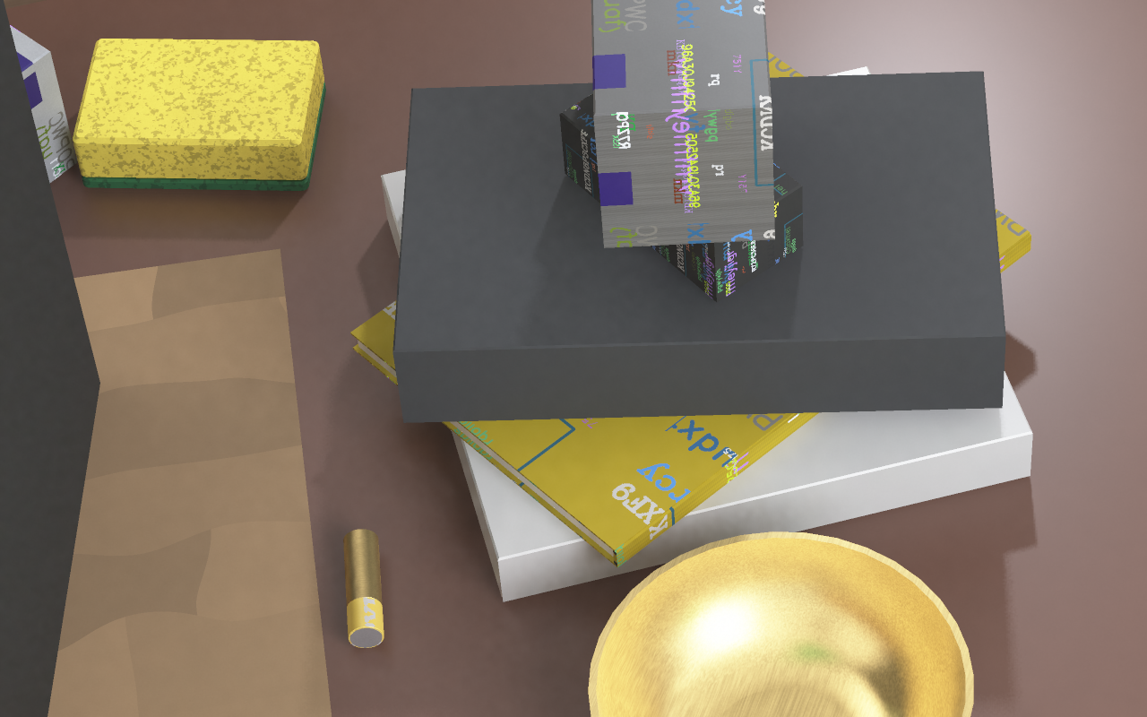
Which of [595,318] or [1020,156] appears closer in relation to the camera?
[595,318]

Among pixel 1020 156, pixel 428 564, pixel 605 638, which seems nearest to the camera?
pixel 605 638

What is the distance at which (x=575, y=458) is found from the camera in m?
1.376

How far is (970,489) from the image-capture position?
1402mm

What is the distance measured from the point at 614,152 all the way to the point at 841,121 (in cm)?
16.2

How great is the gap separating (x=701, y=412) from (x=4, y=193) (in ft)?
0.958

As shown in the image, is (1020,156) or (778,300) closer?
(778,300)

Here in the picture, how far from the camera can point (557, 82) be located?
157.3 cm

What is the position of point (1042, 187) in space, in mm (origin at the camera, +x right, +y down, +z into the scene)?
(206, -75, 1511)

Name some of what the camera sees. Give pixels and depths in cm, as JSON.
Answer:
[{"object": "sponge", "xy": [201, 114], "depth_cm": 152.9}, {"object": "battery", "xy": [363, 588], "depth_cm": 137.1}]

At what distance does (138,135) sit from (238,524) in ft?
0.677

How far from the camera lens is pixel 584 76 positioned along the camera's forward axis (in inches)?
61.99

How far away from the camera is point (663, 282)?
1.374 m

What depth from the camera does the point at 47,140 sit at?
1.533 meters

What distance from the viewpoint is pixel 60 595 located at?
1383 millimetres

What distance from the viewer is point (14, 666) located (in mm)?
1301

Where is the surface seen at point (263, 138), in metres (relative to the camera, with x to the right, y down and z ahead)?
(-0.137, -0.097, 1.516)

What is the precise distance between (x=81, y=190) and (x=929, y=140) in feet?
1.280
